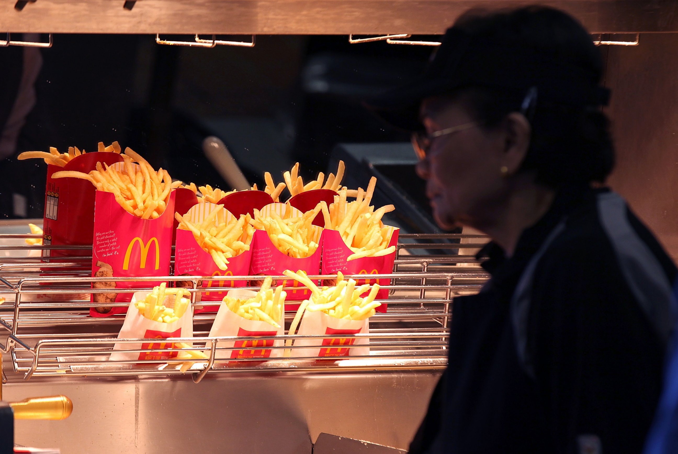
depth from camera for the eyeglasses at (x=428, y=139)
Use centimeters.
96.2
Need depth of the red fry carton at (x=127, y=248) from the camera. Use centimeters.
137.3
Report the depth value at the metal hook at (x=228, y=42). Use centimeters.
127.0
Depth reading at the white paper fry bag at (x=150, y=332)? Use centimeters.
126.7
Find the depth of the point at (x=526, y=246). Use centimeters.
91.0
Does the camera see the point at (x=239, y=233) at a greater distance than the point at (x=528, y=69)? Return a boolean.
True
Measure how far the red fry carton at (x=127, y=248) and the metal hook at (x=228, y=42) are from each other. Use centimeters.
30.4
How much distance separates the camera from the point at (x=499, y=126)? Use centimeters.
91.7
